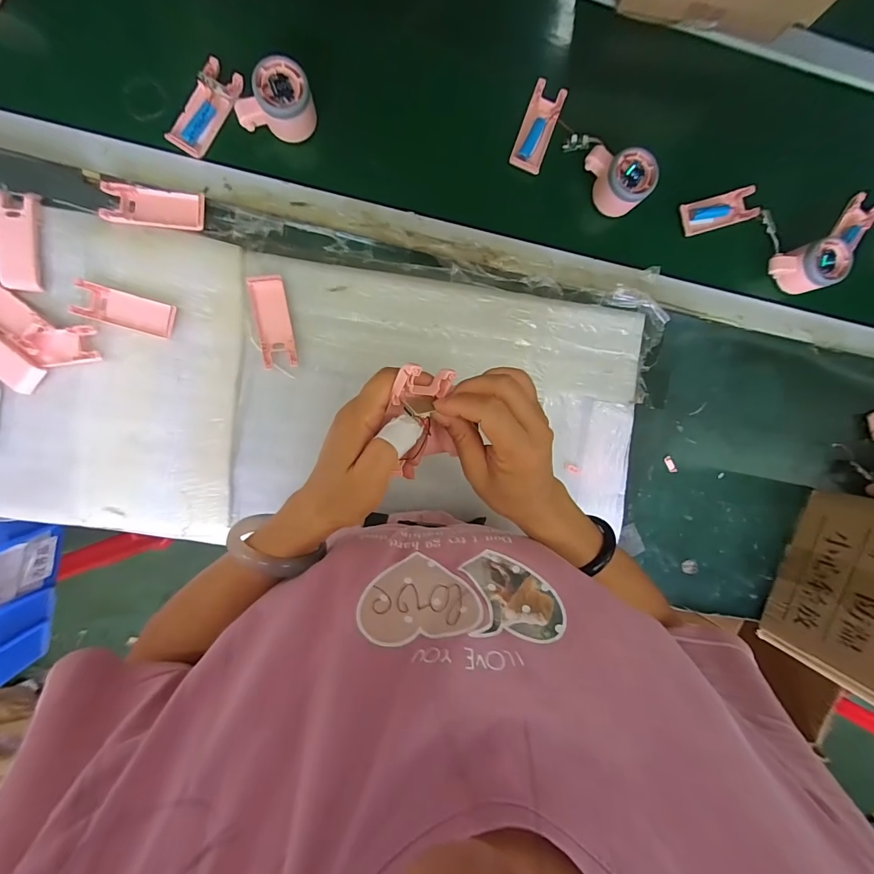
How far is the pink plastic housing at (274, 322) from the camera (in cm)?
47.7
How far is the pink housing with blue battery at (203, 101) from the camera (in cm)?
45.5
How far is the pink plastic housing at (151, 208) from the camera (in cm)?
45.3
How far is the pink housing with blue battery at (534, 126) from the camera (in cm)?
49.4
